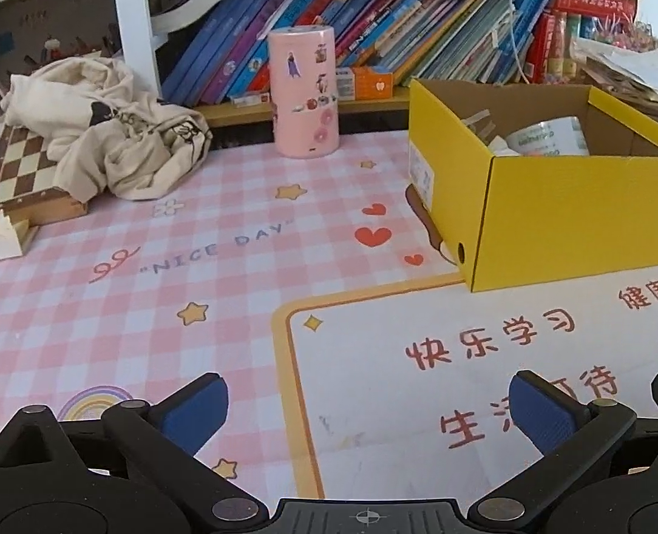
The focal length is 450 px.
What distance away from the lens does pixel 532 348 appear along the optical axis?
0.301 m

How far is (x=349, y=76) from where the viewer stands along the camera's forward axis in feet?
2.044

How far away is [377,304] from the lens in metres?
0.349

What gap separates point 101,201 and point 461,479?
51.1 centimetres

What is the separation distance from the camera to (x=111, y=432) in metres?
0.083

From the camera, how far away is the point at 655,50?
623 mm

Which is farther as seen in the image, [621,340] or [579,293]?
[579,293]

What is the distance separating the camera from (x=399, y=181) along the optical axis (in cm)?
51.0

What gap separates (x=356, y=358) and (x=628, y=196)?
0.837ft

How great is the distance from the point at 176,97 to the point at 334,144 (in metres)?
0.277

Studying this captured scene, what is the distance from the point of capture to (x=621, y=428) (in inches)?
2.91

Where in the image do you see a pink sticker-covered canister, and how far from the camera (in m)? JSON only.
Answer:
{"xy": [305, 91], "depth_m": 0.520}

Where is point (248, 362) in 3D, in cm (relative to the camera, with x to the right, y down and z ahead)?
(-5.7, 6.7, 31.0)

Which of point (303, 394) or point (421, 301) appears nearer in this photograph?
point (303, 394)

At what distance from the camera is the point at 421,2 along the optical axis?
61.6cm

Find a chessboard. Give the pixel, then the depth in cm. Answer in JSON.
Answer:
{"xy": [25, 170], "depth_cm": 47.1}

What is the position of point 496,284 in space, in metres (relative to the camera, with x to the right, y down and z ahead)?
(0.136, 0.014, 0.351)

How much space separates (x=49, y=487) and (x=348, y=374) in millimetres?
248

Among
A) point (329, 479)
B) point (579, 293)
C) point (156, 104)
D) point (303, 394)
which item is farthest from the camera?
point (156, 104)
